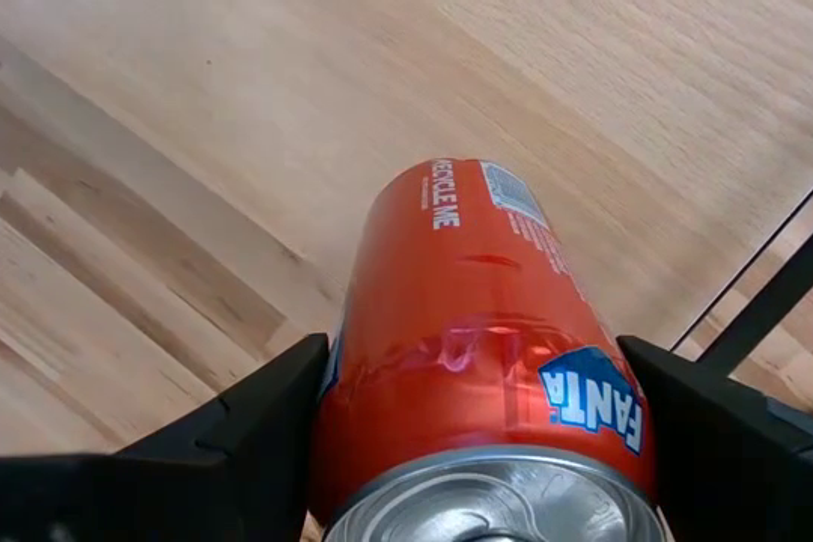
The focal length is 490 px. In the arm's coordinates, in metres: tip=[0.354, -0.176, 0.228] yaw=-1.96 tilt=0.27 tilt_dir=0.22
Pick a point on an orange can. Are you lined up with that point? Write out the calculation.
Orange can: at (475, 378)
Going straight down, the gripper lands at: (486, 354)
Gap right in the picture ≈ 0.000 m
Gap up in the picture ≈ 0.009 m (as if seen from straight overhead; perspective puts the point's pixel below the landing spot)
Picture right, in the arm's axes = (cos(yaw), sin(yaw)) = (cos(-1.96), sin(-1.96)) = (-0.379, -0.925)
Picture up, in the arm's axes = (-sin(yaw), cos(yaw)) = (0.925, -0.379)
Move = gap right × picture right + gap up × picture up = 0.000 × (-0.379, -0.925) + 0.009 × (0.925, -0.379) = (0.008, -0.003) m
Target = tip + move = (0.354, -0.176) + (0.008, -0.003) = (0.362, -0.179) m
Length of the move = √(0.008² + (-0.003)²) = 0.009 m
Lined up (within 0.02 m)? 0.009 < 0.02, so yes
